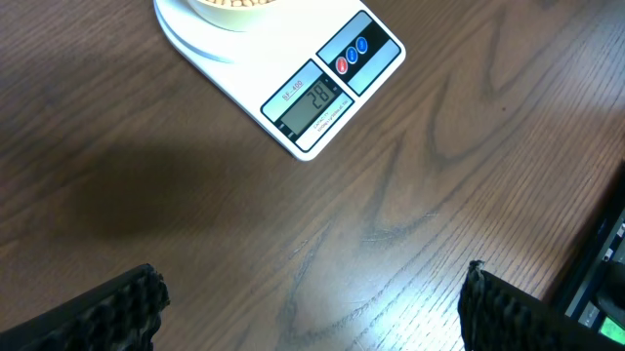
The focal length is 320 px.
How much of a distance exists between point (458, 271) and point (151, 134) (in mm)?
299

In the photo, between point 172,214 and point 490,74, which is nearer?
point 172,214

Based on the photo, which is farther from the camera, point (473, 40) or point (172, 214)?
point (473, 40)

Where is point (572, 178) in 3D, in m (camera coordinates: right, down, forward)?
(0.262, 0.003, 0.319)

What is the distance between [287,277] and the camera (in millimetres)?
267

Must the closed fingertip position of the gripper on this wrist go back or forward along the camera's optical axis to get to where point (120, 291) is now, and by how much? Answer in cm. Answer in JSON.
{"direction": "back", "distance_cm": 1.7}

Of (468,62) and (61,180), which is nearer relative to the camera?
(61,180)

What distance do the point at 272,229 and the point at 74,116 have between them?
19.5 cm

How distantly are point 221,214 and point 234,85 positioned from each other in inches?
4.32

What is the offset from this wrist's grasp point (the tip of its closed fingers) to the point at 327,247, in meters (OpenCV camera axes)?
(0.012, 0.028, 0.180)

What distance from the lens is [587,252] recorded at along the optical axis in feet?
0.976

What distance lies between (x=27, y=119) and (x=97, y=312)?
0.929 ft

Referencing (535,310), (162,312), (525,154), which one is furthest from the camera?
(525,154)

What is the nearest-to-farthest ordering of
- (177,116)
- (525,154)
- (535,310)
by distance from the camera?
1. (535,310)
2. (177,116)
3. (525,154)

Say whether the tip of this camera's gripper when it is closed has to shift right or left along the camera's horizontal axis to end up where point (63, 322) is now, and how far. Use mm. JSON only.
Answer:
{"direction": "left", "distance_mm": 49}

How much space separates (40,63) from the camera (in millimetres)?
273

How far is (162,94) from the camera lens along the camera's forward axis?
0.923 ft

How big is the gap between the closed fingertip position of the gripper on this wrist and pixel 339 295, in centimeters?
18.8

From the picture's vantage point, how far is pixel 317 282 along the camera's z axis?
26.9 centimetres

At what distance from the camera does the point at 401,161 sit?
299mm

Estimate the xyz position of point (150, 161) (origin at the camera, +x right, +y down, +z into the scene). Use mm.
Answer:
(-140, -13, 270)

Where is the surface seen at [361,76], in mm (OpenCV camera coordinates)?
(43, -92, 291)

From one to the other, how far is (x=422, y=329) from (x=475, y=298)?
21.1 cm

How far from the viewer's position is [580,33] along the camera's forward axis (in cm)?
35.3

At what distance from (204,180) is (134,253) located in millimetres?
80

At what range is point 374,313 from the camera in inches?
10.65

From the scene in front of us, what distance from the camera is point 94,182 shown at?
26.1 centimetres
